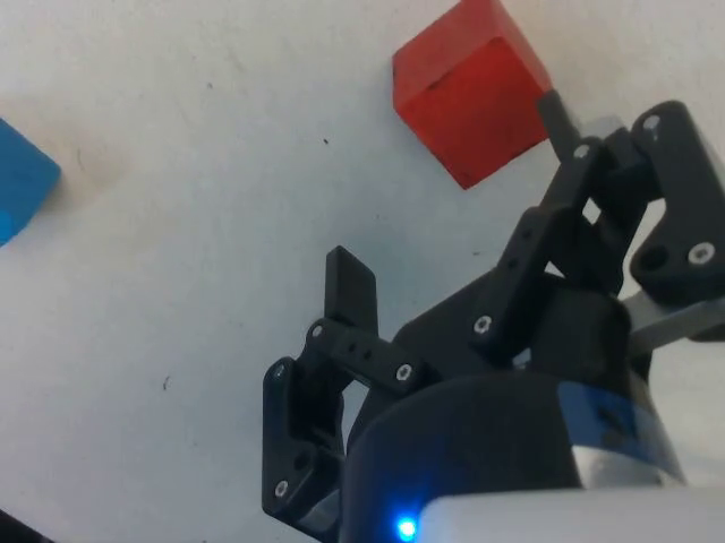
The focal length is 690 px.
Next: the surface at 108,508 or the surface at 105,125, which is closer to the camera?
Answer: the surface at 105,125
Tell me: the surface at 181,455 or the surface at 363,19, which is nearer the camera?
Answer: the surface at 363,19
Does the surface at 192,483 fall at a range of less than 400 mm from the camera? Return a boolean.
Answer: false
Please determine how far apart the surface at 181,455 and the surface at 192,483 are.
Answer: 38 mm
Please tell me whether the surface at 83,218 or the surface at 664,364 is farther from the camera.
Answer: the surface at 664,364
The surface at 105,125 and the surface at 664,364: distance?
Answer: 352 mm
